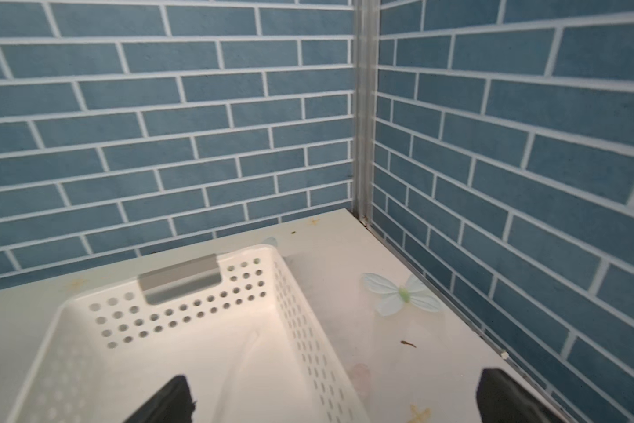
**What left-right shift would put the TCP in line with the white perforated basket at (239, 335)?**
left 4.4 inches

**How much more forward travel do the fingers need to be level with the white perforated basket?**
7.6 inches

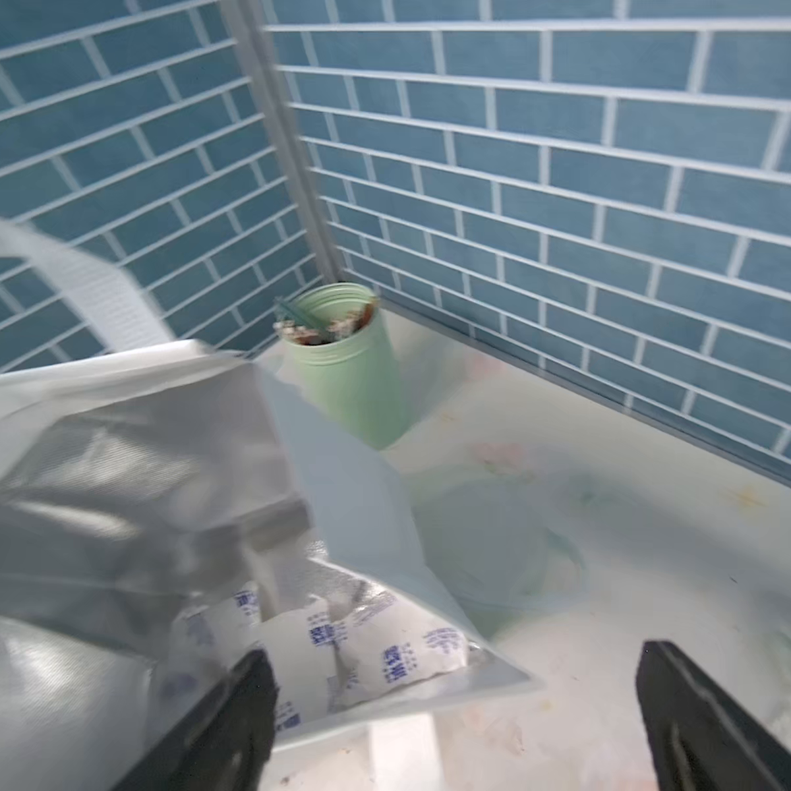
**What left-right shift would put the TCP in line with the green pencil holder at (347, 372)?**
left 4.3 inches

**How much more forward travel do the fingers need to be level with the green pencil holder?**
14.7 inches

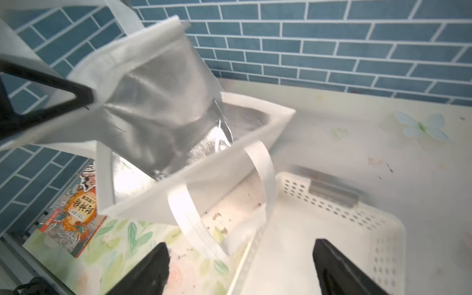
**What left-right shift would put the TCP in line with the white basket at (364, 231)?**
right 9.8 inches

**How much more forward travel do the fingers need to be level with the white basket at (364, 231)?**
6.7 inches

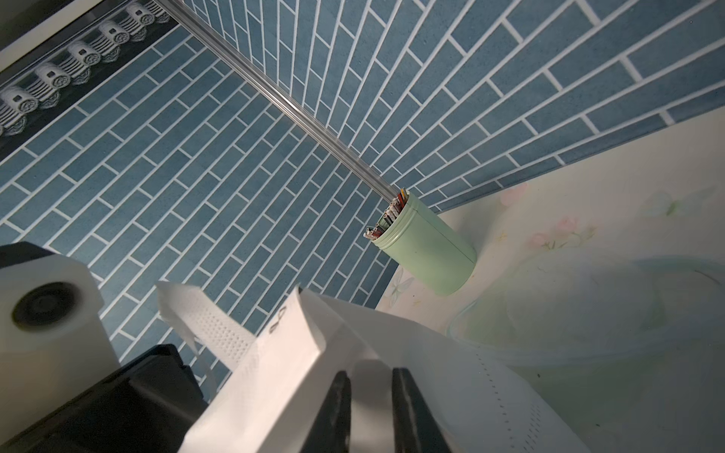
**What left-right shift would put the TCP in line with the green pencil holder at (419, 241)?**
right 3.3 inches

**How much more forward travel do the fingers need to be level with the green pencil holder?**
12.0 inches

